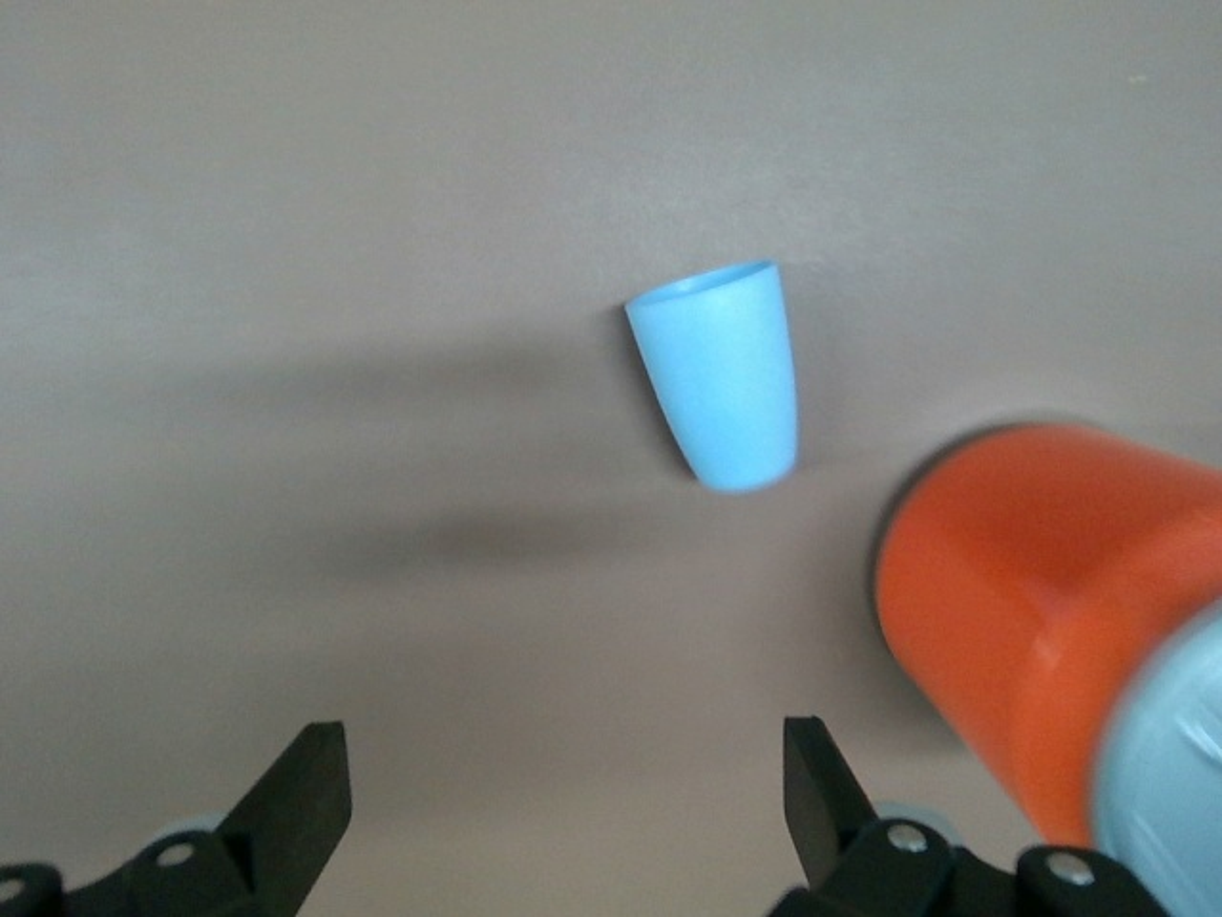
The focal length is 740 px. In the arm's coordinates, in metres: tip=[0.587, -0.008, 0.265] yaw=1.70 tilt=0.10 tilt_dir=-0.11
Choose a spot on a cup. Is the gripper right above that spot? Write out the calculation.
Cup: at (711, 333)
Going straight down, the gripper lands at: (603, 465)
Offset right in the picture ~ 0.053 m
Offset up in the picture ~ 0.078 m
Picture right, in the arm's axes = (cos(yaw), sin(yaw)) = (cos(1.70), sin(1.70)) = (-0.129, 0.992)
Picture up, in the arm's axes = (-sin(yaw), cos(yaw)) = (-0.992, -0.129)
Move = offset right * picture right + offset up * picture up = 0.053 * (-0.129, 0.992) + 0.078 * (-0.992, -0.129) = (-0.084, 0.043) m
Target = tip + move = (0.587, -0.008) + (-0.084, 0.043) = (0.503, 0.035) m
Distance to move = sqrt((-0.084)**2 + 0.043**2) = 0.094 m
Lined up (within 0.02 m)? 0.094 >= 0.02, so no
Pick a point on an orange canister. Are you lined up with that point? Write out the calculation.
Orange canister: at (1051, 553)
Going straight down, the gripper lands at: (603, 465)
Offset right in the picture ~ 0.188 m
Offset up in the picture ~ -0.010 m
Picture right, in the arm's axes = (cos(yaw), sin(yaw)) = (cos(1.70), sin(1.70)) = (-0.129, 0.992)
Picture up, in the arm's axes = (-sin(yaw), cos(yaw)) = (-0.992, -0.129)
Move = offset right * picture right + offset up * picture up = 0.188 * (-0.129, 0.992) + (-0.010) * (-0.992, -0.129) = (-0.014, 0.188) m
Target = tip + move = (0.587, -0.008) + (-0.014, 0.188) = (0.573, 0.180) m
Distance to move = sqrt((-0.014)**2 + 0.188**2) = 0.189 m
Lined up (within 0.02 m)? 0.189 >= 0.02, so no
